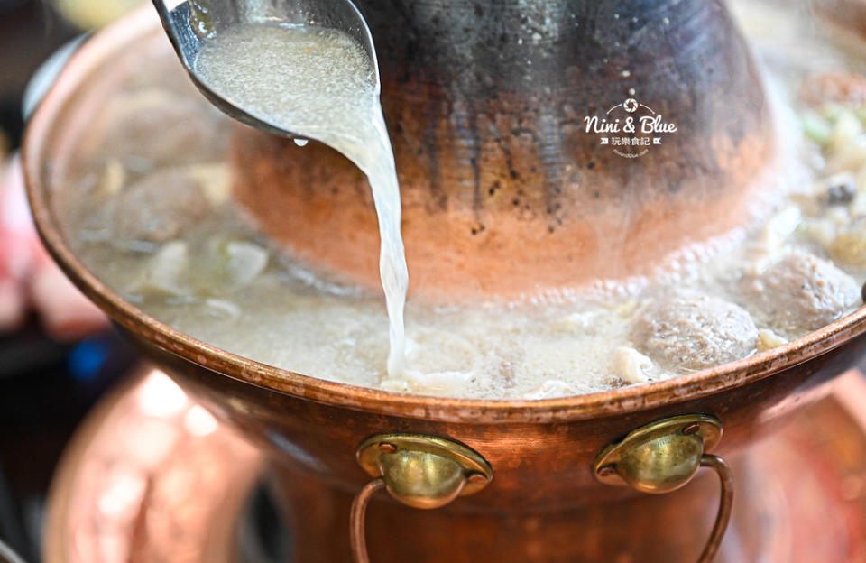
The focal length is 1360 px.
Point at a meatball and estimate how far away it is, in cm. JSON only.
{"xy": [693, 331], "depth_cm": 46.2}
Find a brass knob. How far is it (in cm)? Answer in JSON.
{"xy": [424, 468], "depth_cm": 44.4}
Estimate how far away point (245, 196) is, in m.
0.553
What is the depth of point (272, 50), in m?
0.481
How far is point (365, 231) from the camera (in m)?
0.515
